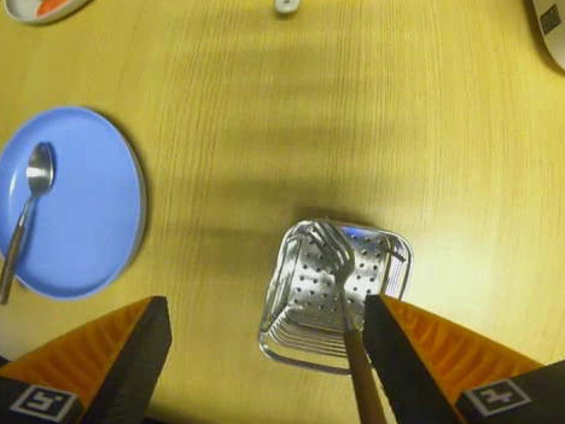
Query: Work out how far the point at <514, 208> is from the camera's viewpoint.
(A) 59.0 cm
(B) 28.0 cm
(C) 262.5 cm
(D) 124.5 cm
Result: B
Query: Distance from the point at <561, 301> to the point at <208, 204>?
(A) 32.3 cm
(B) 61.2 cm
Result: A
Query: Quick one: the table at <453, 186> or the point at <169, 99>, which is farther out from the camera?
(A) the table at <453, 186>
(B) the point at <169, 99>
Result: B
Query: So how far away from us is the point at <223, 244> in this picture?
(A) 20.9 cm
(B) 33.2 cm
(C) 52.9 cm
Result: B
Query: Checking: how far is the point at <561, 301> from my camera right now?
(A) 6.2 cm
(B) 26.7 cm
(C) 12.9 cm
(D) 55.3 cm
Result: B
Query: How far is it from the table at <453, 186> over to the point at <169, 99>?
(A) 26.8 cm
(B) 8.0 cm
(C) 17.9 cm
(D) 12.0 cm
Result: A
Query: How far is the point at <152, 75> from the point at <223, 244>?
(A) 43.6 cm
(B) 93.9 cm
(C) 9.4 cm
(D) 20.2 cm
Result: D
